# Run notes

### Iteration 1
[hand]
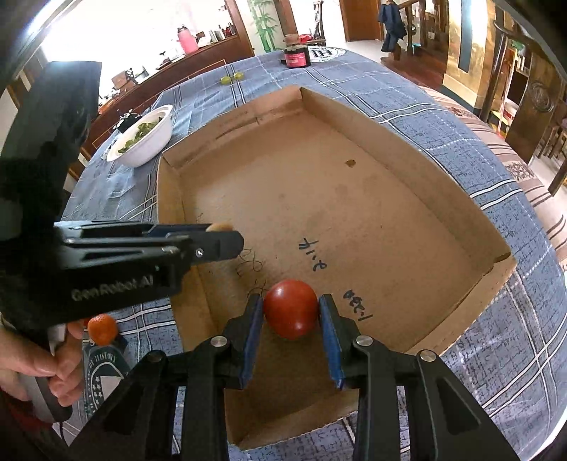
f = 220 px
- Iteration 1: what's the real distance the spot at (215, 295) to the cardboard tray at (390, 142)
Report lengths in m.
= 0.196
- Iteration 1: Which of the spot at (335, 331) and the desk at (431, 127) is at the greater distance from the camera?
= desk at (431, 127)

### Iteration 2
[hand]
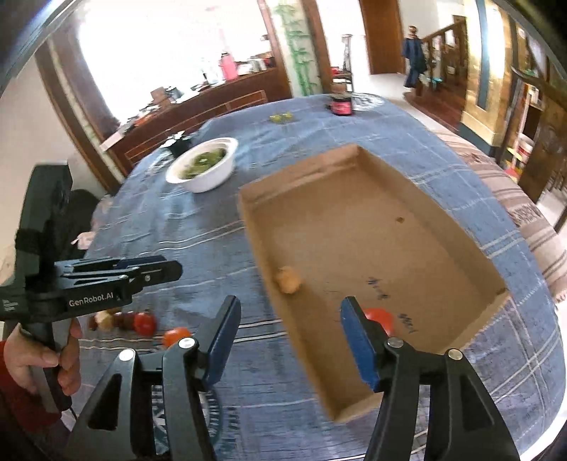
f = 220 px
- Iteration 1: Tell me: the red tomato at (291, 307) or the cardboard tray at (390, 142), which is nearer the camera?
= red tomato
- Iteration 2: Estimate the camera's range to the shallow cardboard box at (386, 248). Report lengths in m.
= 0.233
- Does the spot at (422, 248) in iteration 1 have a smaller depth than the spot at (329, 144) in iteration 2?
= Yes.
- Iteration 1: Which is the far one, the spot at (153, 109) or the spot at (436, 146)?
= spot at (153, 109)
